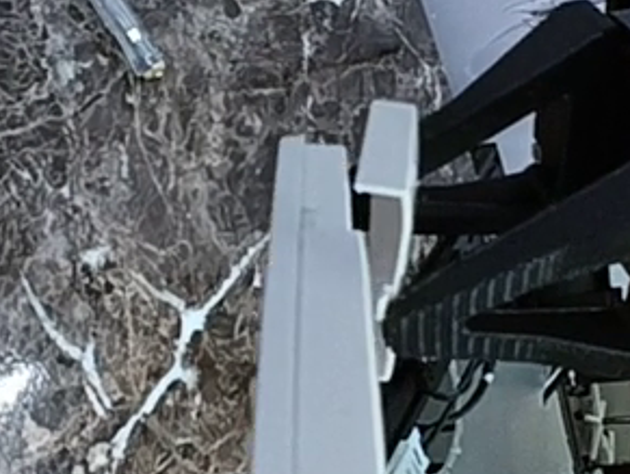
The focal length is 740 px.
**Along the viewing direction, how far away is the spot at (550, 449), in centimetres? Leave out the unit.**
83.3

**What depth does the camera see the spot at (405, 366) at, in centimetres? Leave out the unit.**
53.8

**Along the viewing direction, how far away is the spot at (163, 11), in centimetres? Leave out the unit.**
35.5

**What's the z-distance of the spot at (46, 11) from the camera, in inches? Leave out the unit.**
11.5

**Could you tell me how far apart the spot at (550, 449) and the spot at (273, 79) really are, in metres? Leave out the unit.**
0.611

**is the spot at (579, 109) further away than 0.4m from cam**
no

